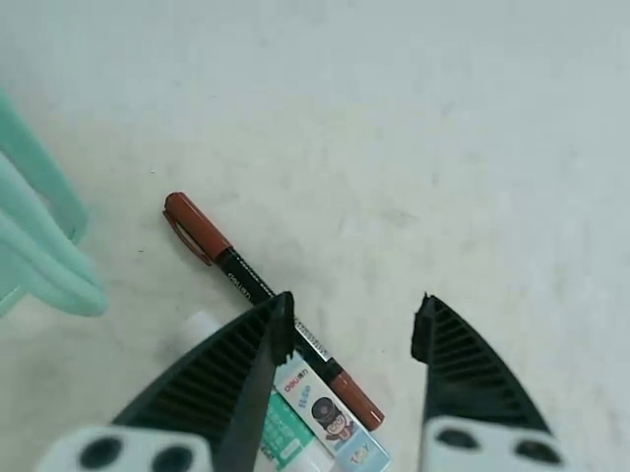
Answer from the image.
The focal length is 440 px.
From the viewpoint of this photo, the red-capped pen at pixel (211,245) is 21 centimeters away.
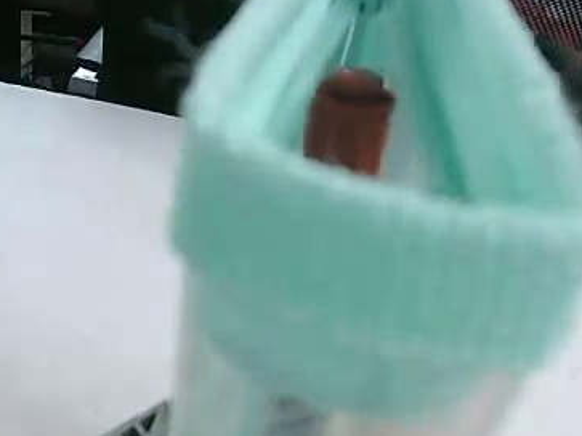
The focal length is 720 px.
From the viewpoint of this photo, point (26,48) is 169 centimeters away.
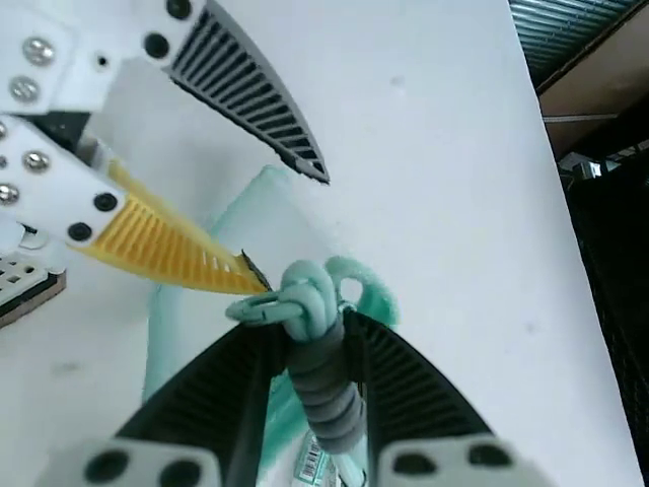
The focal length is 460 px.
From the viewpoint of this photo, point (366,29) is 45 centimeters away.
